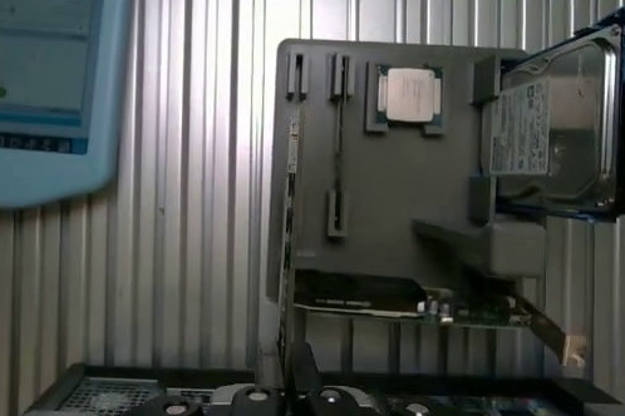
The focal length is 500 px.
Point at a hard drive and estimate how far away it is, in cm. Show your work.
Location: (566, 112)
Endpoints: (564, 43), (564, 214)
Span in pixels = 214 - 43 = 171 px
Real span: about 10.4 cm
Depth = focal length * real span / span in pixels = 500 * 10.4 / 171 = 30.4 cm
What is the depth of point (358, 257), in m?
0.404
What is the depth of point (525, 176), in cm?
32.9
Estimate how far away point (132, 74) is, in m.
0.418
